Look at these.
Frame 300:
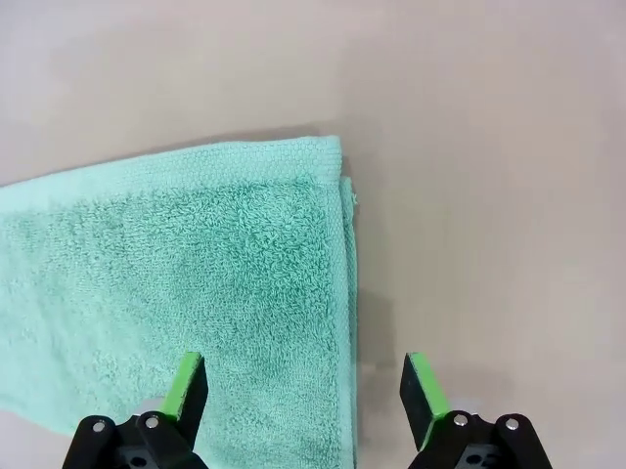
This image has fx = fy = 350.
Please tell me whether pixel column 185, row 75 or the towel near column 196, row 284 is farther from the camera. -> The towel near column 196, row 284
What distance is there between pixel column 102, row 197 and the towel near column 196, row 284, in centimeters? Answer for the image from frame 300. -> ~6 cm
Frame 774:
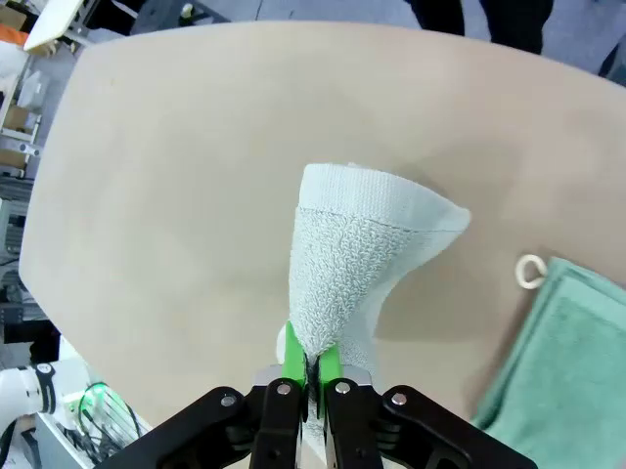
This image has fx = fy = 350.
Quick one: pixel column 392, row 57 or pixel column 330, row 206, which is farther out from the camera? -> Pixel column 392, row 57
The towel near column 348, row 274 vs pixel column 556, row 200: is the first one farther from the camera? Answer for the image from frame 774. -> No
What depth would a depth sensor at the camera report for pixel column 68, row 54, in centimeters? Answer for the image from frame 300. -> ~13 cm
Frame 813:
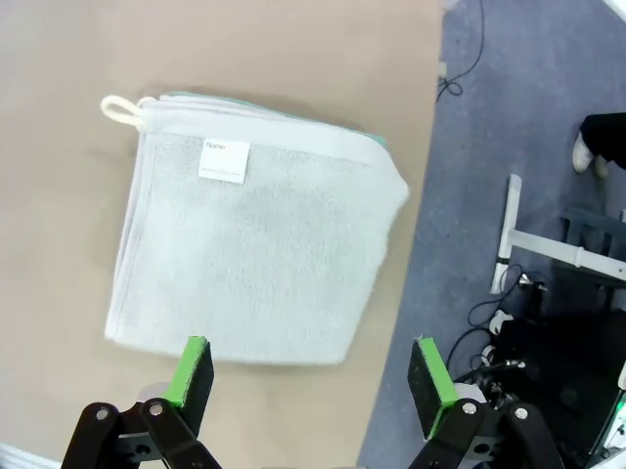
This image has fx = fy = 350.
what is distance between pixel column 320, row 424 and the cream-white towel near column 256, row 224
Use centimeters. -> ~21 cm
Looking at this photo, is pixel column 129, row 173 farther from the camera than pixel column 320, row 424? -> No
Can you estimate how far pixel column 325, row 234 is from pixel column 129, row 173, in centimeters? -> ~16 cm
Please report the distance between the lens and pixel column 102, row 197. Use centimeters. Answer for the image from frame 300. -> ~15 cm
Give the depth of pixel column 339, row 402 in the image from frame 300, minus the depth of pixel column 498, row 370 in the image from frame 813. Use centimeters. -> -114 cm
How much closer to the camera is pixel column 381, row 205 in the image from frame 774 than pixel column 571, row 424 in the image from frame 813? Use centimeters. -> 69 cm
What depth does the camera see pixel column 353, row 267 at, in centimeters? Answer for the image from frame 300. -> ~14 cm
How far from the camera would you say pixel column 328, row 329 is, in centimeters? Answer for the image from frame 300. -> ~15 cm
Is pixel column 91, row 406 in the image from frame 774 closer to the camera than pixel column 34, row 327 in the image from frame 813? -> No
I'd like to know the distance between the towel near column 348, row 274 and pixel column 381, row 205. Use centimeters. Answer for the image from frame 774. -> ~3 cm
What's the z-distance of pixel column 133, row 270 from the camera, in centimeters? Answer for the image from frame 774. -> ~47 cm
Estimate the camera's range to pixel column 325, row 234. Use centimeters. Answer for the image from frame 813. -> ~26 cm
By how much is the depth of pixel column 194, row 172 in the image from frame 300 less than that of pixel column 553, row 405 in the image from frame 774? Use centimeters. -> 9 cm
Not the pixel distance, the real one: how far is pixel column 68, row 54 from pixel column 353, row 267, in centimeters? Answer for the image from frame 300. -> ~18 cm
